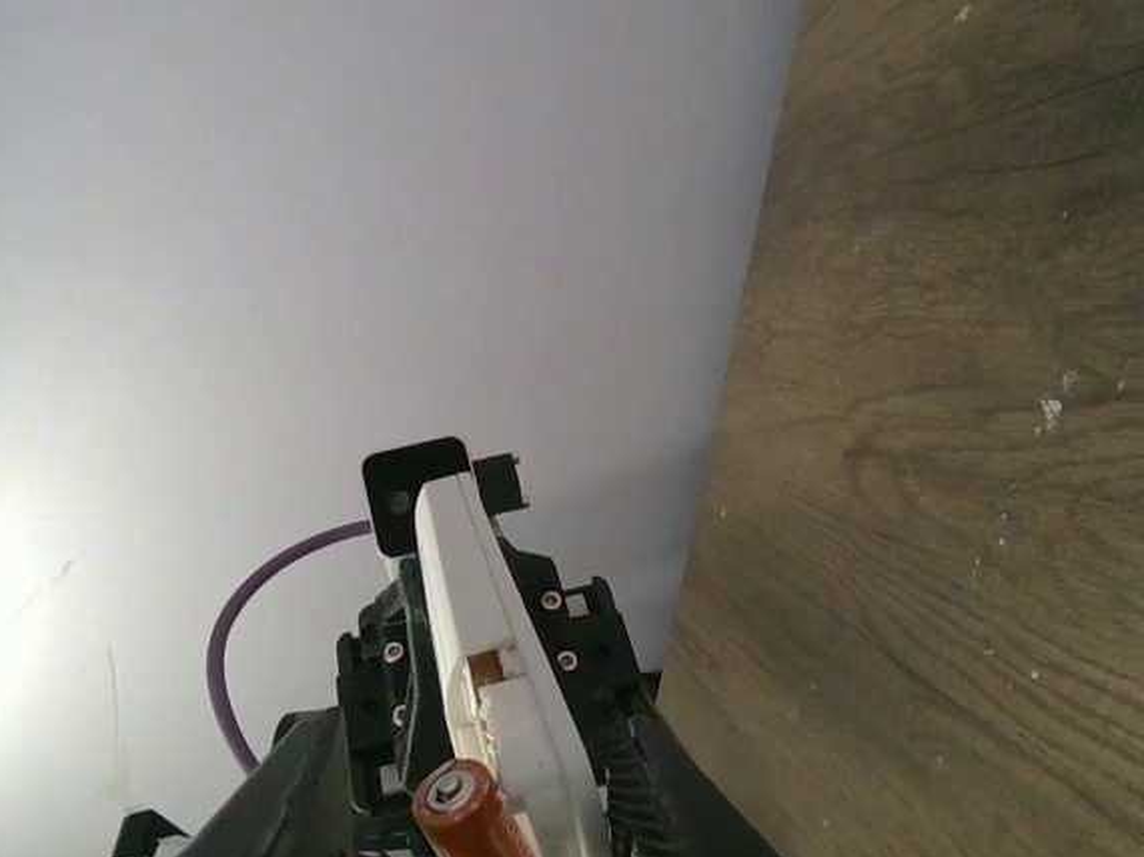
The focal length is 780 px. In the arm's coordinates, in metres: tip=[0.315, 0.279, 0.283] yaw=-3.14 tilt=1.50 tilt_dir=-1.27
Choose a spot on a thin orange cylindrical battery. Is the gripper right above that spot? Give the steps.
Thin orange cylindrical battery: at (487, 855)
Spot straight below the gripper: (512, 762)
Gap right in the picture ≈ -0.003 m
Gap up in the picture ≈ -0.010 m
Picture right, in the arm's axes = (cos(yaw), sin(yaw)) = (cos(-3.14), sin(-3.14)) = (-1.000, -0.002)
Picture up, in the arm's axes = (-sin(yaw), cos(yaw)) = (0.002, -1.000)
Move = gap right × picture right + gap up × picture up = -0.003 × (-1.000, -0.002) + (-0.010) × (0.002, -1.000) = (0.003, 0.010) m
New position = tip + move = (0.315, 0.279) + (0.003, 0.010) = (0.318, 0.289) m
Length of the move = √(0.003² + 0.010²) = 0.010 m
Lined up (within 0.02 m)? 0.010 < 0.02, so yes
